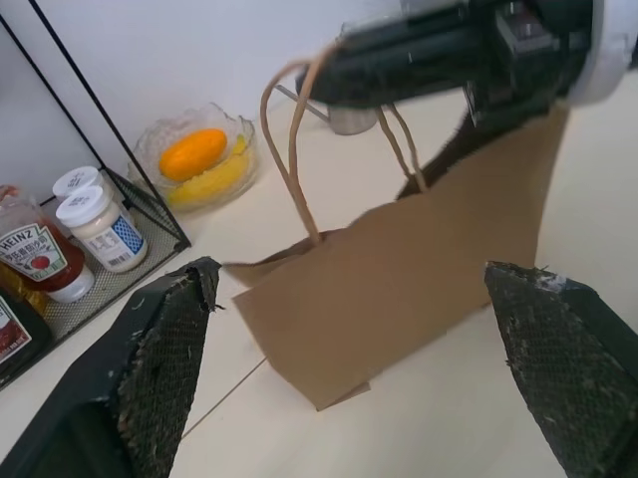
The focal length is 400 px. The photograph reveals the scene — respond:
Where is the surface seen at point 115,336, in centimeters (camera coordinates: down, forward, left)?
(1.6, 6.6, 3.4)

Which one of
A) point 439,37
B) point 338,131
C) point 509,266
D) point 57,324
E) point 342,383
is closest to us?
point 509,266

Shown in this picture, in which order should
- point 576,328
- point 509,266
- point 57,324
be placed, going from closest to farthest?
point 576,328 < point 509,266 < point 57,324

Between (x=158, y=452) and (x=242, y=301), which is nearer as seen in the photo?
(x=158, y=452)

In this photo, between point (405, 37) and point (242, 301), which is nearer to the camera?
point (405, 37)

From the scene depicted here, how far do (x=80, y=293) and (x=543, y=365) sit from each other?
524 mm

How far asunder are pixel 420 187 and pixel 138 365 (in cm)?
17.9

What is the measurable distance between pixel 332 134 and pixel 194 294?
554 mm

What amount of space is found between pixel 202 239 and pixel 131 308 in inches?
17.52

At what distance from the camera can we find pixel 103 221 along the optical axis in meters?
0.441

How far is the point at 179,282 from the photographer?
82 mm

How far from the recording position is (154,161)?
1.925 feet

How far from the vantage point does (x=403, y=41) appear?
14.0cm

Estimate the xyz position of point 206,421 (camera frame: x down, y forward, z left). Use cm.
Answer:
(15.4, 33.3, 9.6)

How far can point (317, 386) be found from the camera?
297 mm

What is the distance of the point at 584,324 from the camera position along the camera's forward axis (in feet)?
0.218

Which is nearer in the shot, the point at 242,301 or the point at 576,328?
the point at 576,328

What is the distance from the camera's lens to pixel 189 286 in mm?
86

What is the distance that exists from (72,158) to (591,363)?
2.061ft

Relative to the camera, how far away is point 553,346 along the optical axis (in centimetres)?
7.4

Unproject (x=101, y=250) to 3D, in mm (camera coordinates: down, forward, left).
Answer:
(10, 453, 253)

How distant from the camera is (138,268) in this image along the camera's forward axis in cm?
49.2

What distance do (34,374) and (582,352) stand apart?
51.5cm
